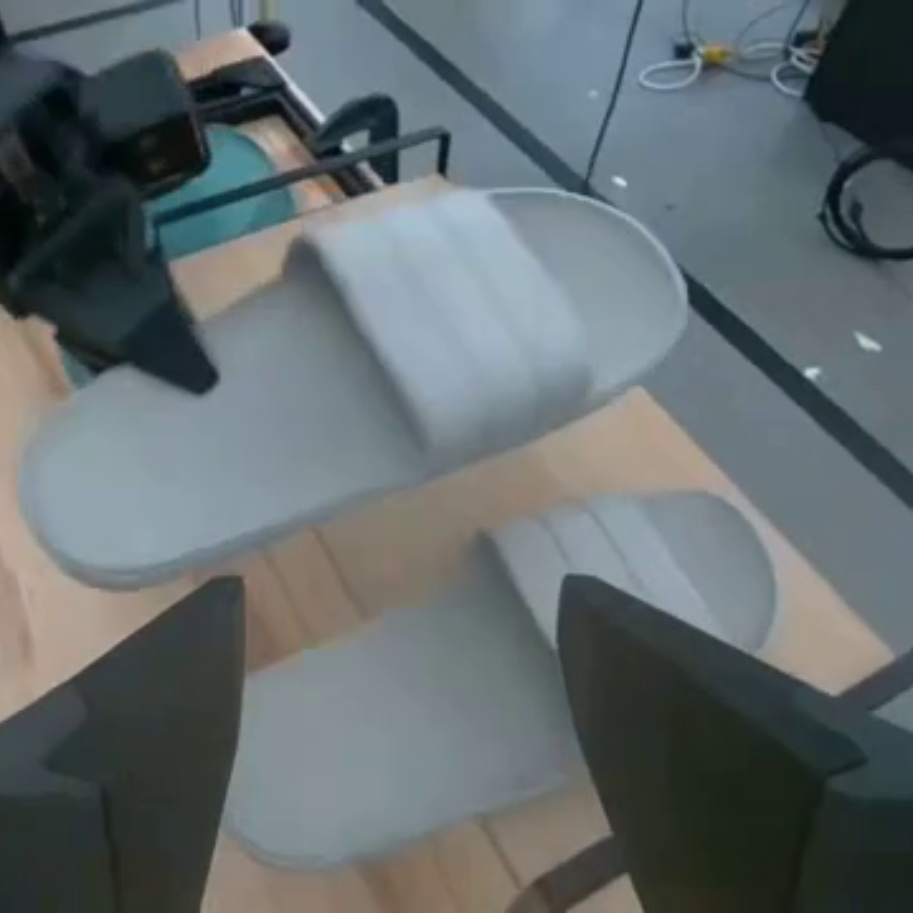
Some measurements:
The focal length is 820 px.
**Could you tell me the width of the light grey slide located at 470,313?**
3.9 inches

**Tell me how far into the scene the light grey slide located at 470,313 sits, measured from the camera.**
11.1 inches

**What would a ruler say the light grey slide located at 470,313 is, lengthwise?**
10.4 inches

